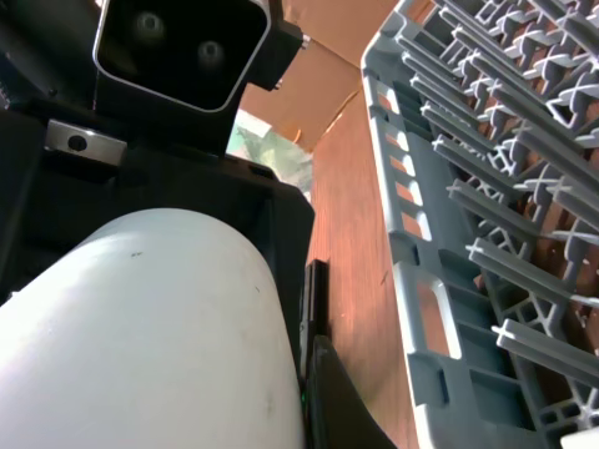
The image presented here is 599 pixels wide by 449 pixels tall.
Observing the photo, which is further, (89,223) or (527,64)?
(527,64)

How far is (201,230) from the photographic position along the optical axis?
10.3 cm

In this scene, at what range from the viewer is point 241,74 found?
0.429ft

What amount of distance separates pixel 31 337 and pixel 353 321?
44.1cm

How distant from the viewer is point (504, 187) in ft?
1.06

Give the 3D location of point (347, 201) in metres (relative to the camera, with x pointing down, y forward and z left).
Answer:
(-0.036, 0.629, -0.074)

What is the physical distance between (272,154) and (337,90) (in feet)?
0.73

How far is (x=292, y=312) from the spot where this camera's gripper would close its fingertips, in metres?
0.03

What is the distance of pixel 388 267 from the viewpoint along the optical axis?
461 mm

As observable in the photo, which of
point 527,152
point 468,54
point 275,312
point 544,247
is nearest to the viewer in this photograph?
point 275,312

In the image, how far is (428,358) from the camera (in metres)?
0.23

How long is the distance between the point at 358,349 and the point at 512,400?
0.688 ft

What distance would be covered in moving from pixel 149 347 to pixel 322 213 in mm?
647

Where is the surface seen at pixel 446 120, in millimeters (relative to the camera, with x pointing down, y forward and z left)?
(-88, 344, -124)

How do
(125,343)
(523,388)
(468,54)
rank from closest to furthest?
1. (125,343)
2. (523,388)
3. (468,54)

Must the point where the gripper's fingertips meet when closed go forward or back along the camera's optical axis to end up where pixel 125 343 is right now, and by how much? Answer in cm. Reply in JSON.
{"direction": "back", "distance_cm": 3.4}

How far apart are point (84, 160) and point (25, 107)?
0.073 ft

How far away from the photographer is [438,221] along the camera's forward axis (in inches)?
13.03

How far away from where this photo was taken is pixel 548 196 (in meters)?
0.29

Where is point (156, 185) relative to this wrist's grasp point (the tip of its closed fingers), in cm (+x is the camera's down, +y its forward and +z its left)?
(-4.8, 4.2, 4.7)

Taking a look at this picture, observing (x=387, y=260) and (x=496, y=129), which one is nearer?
(x=496, y=129)

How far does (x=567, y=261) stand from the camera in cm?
26.4

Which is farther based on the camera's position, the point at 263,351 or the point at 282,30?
the point at 282,30

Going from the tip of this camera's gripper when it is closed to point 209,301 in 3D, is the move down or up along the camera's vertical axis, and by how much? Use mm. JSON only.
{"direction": "up", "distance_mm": 20}

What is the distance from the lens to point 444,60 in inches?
19.76

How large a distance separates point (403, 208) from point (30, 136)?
266mm

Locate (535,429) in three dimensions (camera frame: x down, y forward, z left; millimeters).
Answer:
(120, 237, -138)
